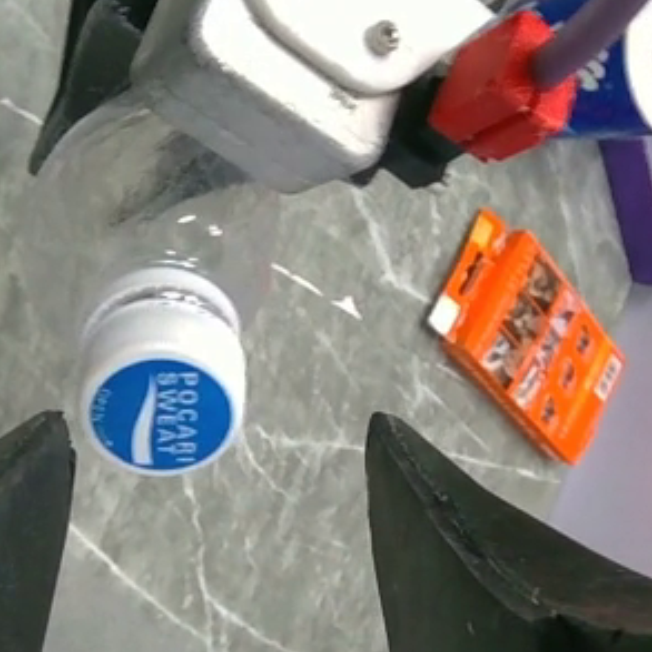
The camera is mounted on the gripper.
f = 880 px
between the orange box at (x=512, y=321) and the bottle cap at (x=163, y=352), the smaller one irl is the bottle cap.
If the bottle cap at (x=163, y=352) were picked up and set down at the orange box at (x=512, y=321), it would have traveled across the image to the right.
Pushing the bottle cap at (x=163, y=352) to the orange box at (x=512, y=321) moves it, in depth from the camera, farther
